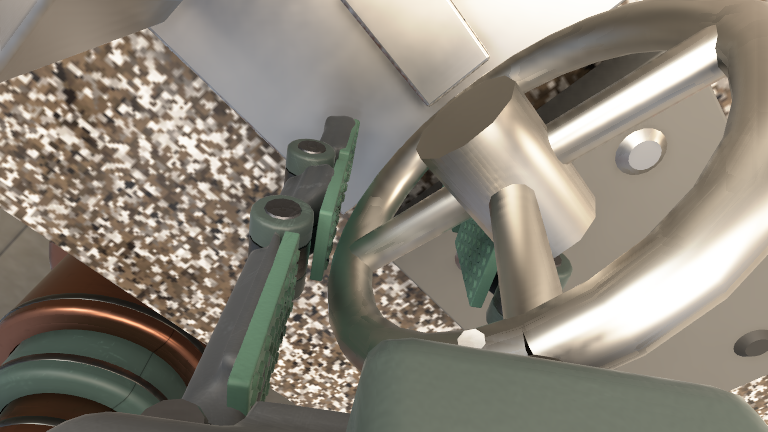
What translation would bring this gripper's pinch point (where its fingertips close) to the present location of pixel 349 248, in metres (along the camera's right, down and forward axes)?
(-0.017, 0.023, -0.046)

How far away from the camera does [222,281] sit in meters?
0.332

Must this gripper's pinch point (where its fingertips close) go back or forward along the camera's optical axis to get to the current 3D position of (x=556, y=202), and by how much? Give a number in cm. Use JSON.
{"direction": "back", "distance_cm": 7.4}

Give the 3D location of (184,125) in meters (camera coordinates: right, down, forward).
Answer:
(-0.119, -0.054, 0.271)

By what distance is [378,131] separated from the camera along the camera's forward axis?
0.222m

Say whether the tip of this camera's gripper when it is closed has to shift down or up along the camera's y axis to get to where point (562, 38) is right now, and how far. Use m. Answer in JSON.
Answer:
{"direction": "up", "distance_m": 0.035}

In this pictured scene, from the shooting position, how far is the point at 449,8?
18.6 centimetres

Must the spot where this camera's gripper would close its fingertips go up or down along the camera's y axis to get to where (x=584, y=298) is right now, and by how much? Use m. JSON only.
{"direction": "down", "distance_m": 0.025}

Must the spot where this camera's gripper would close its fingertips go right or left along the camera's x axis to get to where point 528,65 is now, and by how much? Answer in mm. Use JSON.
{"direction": "right", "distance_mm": 35}

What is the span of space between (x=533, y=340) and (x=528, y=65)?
0.313ft

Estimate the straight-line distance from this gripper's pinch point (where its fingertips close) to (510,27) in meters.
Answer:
0.088

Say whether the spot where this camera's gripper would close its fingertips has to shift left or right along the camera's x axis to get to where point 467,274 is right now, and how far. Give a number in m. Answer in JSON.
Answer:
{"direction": "right", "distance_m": 0.019}

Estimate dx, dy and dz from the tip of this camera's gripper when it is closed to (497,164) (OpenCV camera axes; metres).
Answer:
(0.016, 0.003, -0.080)

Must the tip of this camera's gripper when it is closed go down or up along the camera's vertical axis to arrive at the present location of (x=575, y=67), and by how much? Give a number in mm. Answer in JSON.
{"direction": "up", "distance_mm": 28}

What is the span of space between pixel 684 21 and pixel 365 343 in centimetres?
9.2

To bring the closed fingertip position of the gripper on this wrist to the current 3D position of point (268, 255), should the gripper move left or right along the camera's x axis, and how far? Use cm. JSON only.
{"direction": "left", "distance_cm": 3.3}

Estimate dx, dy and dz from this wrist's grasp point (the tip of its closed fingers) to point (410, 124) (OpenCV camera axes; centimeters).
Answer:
(0.6, -3.1, 4.9)

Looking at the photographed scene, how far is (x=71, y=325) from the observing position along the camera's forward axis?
69.2 cm

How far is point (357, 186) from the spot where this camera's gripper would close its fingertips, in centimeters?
6.9

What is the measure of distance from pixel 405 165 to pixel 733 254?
99mm
